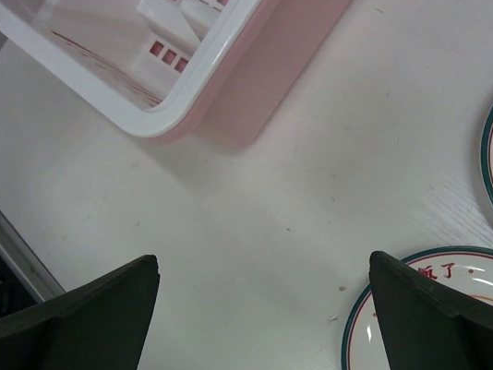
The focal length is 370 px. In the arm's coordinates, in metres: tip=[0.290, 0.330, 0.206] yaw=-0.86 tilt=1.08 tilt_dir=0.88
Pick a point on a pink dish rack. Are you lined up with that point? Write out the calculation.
Pink dish rack: pixel (173, 65)
Going straight down, the gripper lands at: (331, 270)
Error right in the picture ≈ -0.153 m
Error up in the picture ≈ 0.211 m
Picture right, in the arm's axes = (cos(yaw), sin(yaw)) = (cos(-0.86), sin(-0.86)) = (0.652, -0.758)
Picture up, in the arm's axes = (-sin(yaw), cos(yaw)) = (0.758, 0.652)
Move = error right × picture right + error up × picture up = -0.153 × (0.652, -0.758) + 0.211 × (0.758, 0.652) = (0.060, 0.254) m
Goal = tip + move = (0.290, 0.330) + (0.060, 0.254) = (0.350, 0.584) m
Length of the move = √(0.060² + 0.254²) = 0.261 m
Lined up (within 0.02 m)? 0.261 ≥ 0.02, so no
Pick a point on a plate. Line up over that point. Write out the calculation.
Plate: pixel (492, 276)
Going straight down, the gripper lands at: (331, 270)
Error right in the picture ≈ 0.123 m
Error up in the picture ≈ -0.007 m
Picture right, in the arm's axes = (cos(yaw), sin(yaw)) = (cos(-0.86), sin(-0.86)) = (0.652, -0.758)
Picture up, in the arm's axes = (-sin(yaw), cos(yaw)) = (0.758, 0.652)
Move = error right × picture right + error up × picture up = 0.123 × (0.652, -0.758) + (-0.007) × (0.758, 0.652) = (0.075, -0.098) m
Goal = tip + move = (0.290, 0.330) + (0.075, -0.098) = (0.365, 0.232) m
Length of the move = √(0.075² + (-0.098)²) = 0.123 m
Lined up already (within 0.02 m)? 0.123 ≥ 0.02, so no
